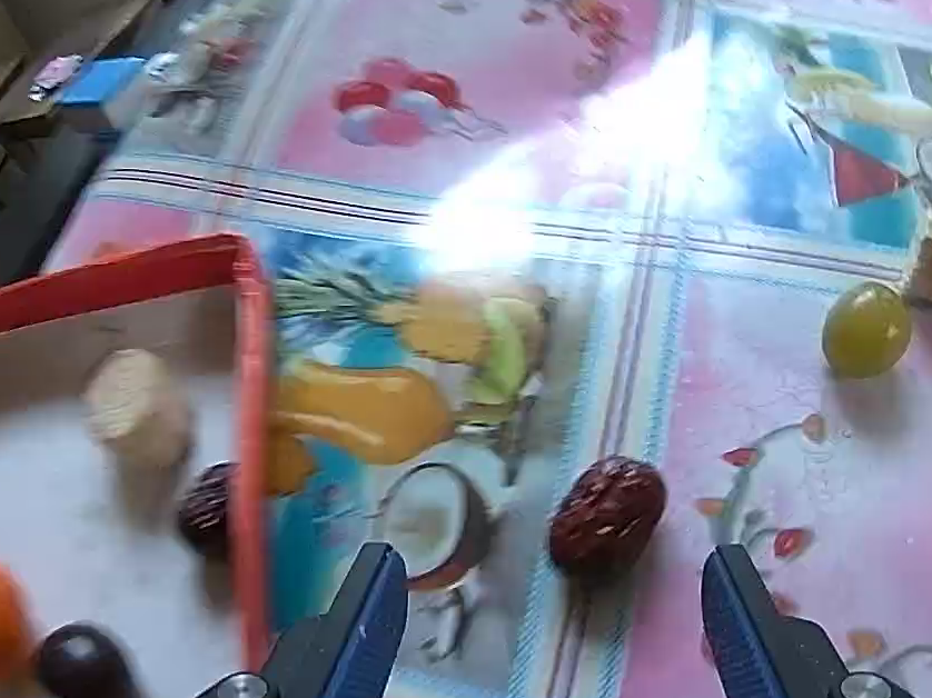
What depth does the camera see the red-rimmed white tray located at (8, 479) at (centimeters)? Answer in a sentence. Relative to the camera, the red-rimmed white tray located at (8, 479) sits at a depth of 17.3 cm.
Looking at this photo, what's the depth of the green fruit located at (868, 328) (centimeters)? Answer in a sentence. The green fruit located at (868, 328) is at a depth of 16.0 cm.
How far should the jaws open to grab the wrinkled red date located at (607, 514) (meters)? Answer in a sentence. The real-world width of the wrinkled red date located at (607, 514) is close to 0.021 m.
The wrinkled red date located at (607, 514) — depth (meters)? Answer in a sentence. The wrinkled red date located at (607, 514) sits 0.146 m from the camera.
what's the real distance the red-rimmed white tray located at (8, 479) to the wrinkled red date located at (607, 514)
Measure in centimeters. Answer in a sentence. Between the red-rimmed white tray located at (8, 479) and the wrinkled red date located at (607, 514), the distance is 19.5 cm.
